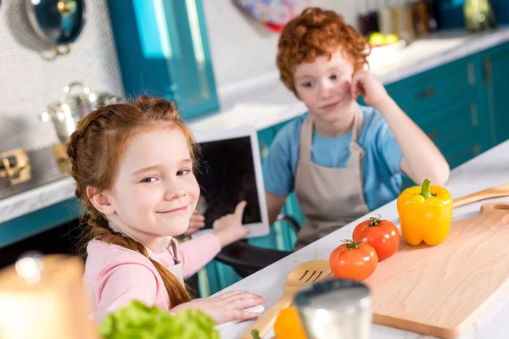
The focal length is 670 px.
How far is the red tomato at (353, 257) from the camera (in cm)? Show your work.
Edge pixels: (328, 259), (378, 260)
Physical size ≈ 8.0 cm
Size in the image = √((378 − 328)² + (260 − 259)²) = 50 px
Depth = focal length × physical size ÷ size in the image = 670 × 8.0 ÷ 50 = 107.2 cm
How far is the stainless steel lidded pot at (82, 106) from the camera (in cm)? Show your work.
Edge pixels: (58, 140), (120, 96)
Physical size ≈ 26.1 cm
Size in the image = √((120 − 58)² + (140 − 96)²) = 76 px
Depth = focal length × physical size ÷ size in the image = 670 × 26.1 ÷ 76 = 230.1 cm
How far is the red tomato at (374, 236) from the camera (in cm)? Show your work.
Edge pixels: (358, 224), (394, 253)
Physical size ≈ 8.2 cm
Size in the image = √((394 − 358)² + (253 − 224)²) = 46 px
Depth = focal length × physical size ÷ size in the image = 670 × 8.2 ÷ 46 = 119.4 cm
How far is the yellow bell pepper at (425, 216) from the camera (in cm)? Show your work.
Edge pixels: (428, 179), (428, 245)
Physical size ≈ 12.3 cm
Size in the image = 245 − 179 = 66 px
Depth = focal length × physical size ÷ size in the image = 670 × 12.3 ÷ 66 = 124.9 cm
